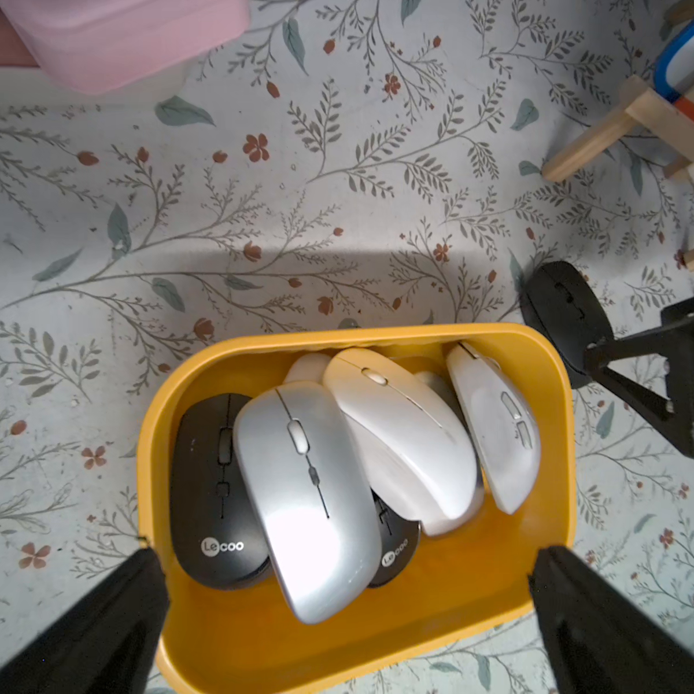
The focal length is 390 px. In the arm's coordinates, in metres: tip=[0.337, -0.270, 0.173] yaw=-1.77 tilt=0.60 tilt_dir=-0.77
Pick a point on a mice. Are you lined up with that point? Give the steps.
Mice: pixel (308, 499)
Where the gripper would land if it went straight down: (279, 471)
Offset right in the image ≈ 0.013 m
Offset up in the image ≈ -0.013 m
Image right, in the arm's axes = (cos(yaw), sin(yaw)) = (cos(-1.77), sin(-1.77)) = (-0.198, -0.980)
Image up, in the arm's axes = (-sin(yaw), cos(yaw)) = (0.980, -0.198)
Move = offset right × image right + offset up × image up = 0.013 × (-0.198, -0.980) + (-0.013) × (0.980, -0.198) = (-0.015, -0.010) m
Target = tip + move = (0.337, -0.270) + (-0.015, -0.010) = (0.322, -0.280) m
Length of the move = √((-0.015)² + (-0.010)²) = 0.018 m
Lined up (within 0.02 m)? 0.018 < 0.02, so yes
